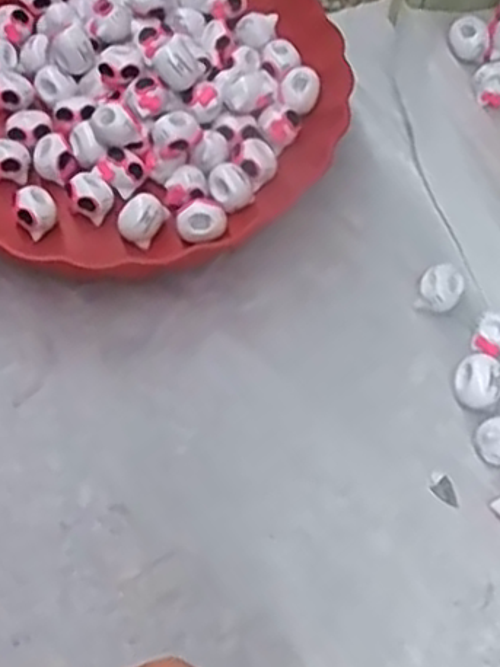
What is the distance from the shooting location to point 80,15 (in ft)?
1.694

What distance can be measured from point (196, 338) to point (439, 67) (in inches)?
8.74

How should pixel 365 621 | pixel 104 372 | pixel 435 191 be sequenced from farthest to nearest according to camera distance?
pixel 435 191, pixel 104 372, pixel 365 621

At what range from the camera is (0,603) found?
37.1 centimetres

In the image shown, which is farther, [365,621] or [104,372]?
[104,372]

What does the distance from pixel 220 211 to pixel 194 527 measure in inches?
6.40

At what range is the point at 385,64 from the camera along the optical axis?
52.8 cm

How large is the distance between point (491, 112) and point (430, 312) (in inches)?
5.21

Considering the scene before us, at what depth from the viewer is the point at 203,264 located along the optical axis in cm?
46.3

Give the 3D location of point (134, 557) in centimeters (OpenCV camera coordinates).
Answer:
(-5.1, 9.7, 38.8)

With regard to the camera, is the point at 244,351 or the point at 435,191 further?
the point at 435,191

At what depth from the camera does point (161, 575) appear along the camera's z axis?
0.386 metres

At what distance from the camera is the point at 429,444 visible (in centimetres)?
42.4

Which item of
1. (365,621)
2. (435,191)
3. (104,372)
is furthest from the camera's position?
(435,191)

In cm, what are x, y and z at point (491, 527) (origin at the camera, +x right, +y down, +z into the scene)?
(10.6, 8.5, 40.6)

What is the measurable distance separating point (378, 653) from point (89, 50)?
0.347 meters

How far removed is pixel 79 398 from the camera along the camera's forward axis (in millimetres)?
423

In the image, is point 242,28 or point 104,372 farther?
point 242,28

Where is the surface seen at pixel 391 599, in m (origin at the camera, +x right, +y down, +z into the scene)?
(0.059, 0.113, 0.390)

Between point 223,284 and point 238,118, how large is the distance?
0.323ft

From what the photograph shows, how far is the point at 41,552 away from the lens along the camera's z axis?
0.384 metres

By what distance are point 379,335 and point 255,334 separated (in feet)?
0.201

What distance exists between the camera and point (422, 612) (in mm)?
388
